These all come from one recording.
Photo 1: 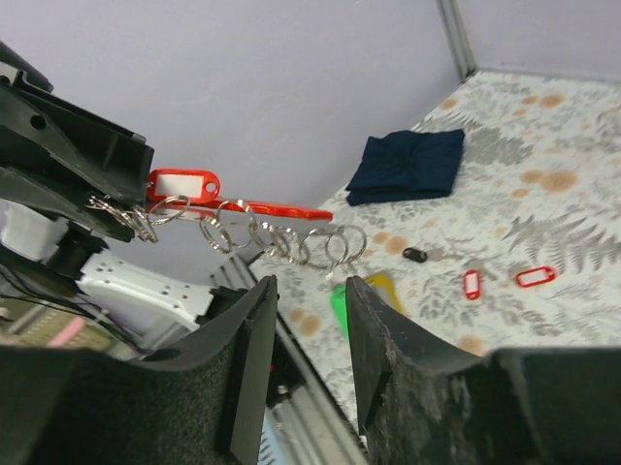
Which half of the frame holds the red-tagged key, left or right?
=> Right
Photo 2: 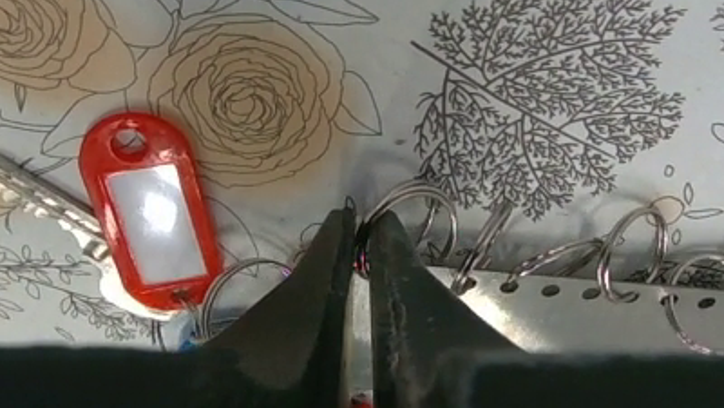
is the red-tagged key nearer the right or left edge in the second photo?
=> Left
